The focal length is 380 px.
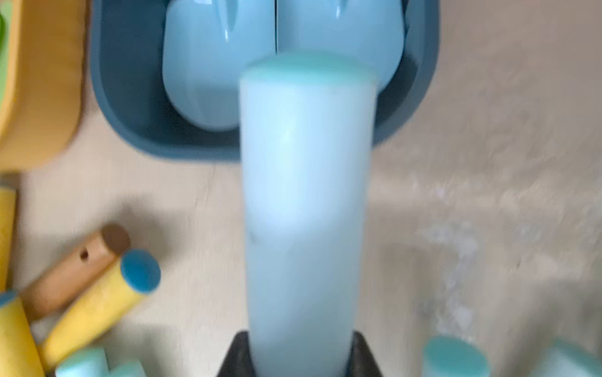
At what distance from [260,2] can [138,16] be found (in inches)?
2.78

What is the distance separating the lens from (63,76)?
23.9 centimetres

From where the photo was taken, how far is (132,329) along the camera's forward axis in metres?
0.250

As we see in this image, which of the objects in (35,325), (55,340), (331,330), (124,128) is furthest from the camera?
(35,325)

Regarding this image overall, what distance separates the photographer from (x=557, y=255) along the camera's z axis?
20.7cm

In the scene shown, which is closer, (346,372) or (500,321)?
(346,372)

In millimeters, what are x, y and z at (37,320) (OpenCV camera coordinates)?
(-167, 76, 250)

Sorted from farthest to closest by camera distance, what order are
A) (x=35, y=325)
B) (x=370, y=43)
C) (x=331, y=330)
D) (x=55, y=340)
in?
(x=35, y=325), (x=55, y=340), (x=370, y=43), (x=331, y=330)

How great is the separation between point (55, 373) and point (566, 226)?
0.307m

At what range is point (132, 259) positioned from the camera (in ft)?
0.703

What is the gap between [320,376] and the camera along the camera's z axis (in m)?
0.083

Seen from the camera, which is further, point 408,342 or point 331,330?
point 408,342

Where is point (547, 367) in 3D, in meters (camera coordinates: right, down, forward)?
(0.108, 0.072, 0.178)

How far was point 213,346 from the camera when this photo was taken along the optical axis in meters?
0.241

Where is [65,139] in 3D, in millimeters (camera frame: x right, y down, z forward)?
(-155, -31, 249)

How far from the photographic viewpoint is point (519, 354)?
0.689 feet

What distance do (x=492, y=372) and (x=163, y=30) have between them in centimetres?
25.9

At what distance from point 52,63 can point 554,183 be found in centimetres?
29.8

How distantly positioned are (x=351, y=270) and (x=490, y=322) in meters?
0.169

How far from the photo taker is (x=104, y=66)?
184 mm

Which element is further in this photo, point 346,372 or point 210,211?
point 210,211

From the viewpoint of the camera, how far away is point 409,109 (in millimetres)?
156
